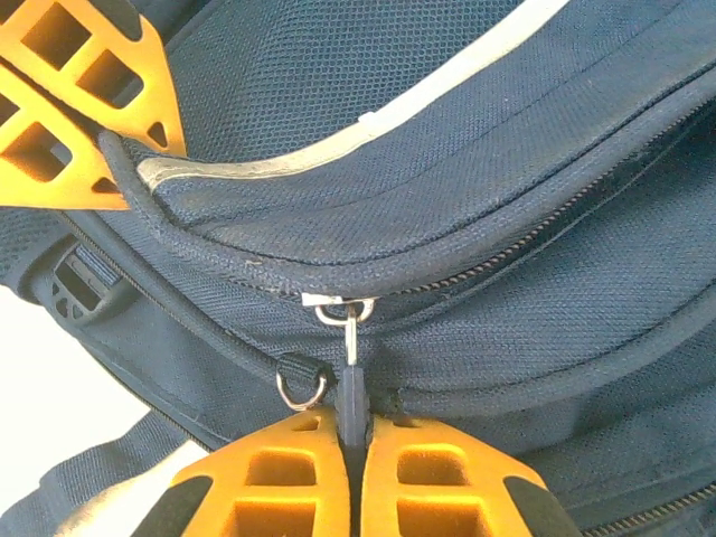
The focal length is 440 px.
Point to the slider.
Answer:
[336,304]

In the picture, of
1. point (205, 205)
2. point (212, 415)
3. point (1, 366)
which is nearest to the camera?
point (205, 205)

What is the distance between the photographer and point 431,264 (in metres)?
0.073

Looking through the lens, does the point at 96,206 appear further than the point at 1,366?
No

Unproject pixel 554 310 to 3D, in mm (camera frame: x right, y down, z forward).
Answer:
(38, 8, 85)

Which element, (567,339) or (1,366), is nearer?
(567,339)

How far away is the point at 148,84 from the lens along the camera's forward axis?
0.088 m

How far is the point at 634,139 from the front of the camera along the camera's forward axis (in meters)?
0.075

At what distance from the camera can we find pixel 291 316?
0.091 m

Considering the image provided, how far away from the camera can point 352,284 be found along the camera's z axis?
73 mm

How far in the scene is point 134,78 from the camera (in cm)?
8.8

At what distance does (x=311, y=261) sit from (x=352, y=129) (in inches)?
1.56

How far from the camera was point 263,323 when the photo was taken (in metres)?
0.094

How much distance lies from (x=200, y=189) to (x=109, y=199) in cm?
2.3

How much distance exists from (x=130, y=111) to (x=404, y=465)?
8.5 cm

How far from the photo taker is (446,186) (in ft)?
0.268

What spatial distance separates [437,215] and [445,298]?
0.019 meters

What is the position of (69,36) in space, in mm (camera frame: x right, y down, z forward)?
(-53, -42, 79)
